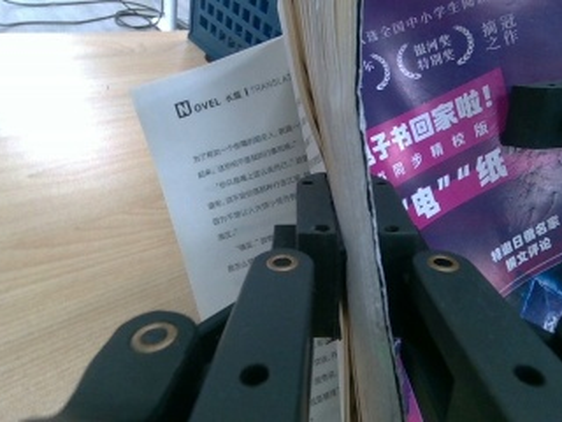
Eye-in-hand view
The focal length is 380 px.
Along the viewing direction, how far away is the purple cover located at [487, 166]?
a. 28.7 cm
b. 3.2 cm
c. 13.8 cm
d. 6.6 cm
Answer: c.
How far is point [511, 331] to the purple cover located at [487, 166]?
a. 10.2 cm
b. 45.9 cm
c. 21.6 cm
Answer: a.
How far is point [494, 236] away from point [389, 173]?
a. 2.8 cm
b. 14.9 cm
c. 8.5 cm
d. 4.9 cm
Answer: d.
Could you figure out which of point [471, 220] and point [146, 190] is farther away?
a. point [471, 220]
b. point [146, 190]
Answer: b.
point [367, 57] further from lens than point [511, 331]
a. No
b. Yes
Answer: b.
I want to know how far point [16, 53] is from the camera.
a. 11.2 cm
b. 20.0 cm
c. 64.2 cm
d. 35.8 cm
Answer: d.
